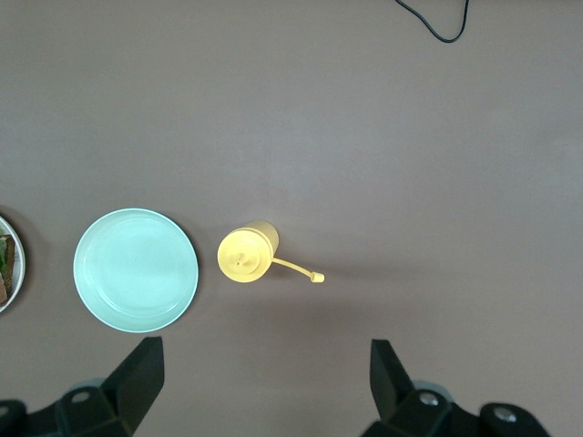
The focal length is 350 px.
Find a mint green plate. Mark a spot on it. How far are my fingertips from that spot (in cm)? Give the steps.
Where the fingertips would meet: at (270, 348), depth: about 16.4 cm
Mint green plate: at (134, 264), depth: about 56.8 cm
Forward = object depth - fingertip depth = 56.8 - 16.4 = 40.4 cm
Right of the fingertips: about -24.7 cm
Down from the fingertips: about 1.2 cm
Distance = sqrt(forward^2 + right^2 + down^2) = sqrt(40.4^2 + (-24.7)^2 + 1.2^2) = 47.4 cm
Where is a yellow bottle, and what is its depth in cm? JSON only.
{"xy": [246, 254], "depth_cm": 40.0}
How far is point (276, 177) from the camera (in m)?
0.562
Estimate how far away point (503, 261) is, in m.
0.565
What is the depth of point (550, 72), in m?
0.546
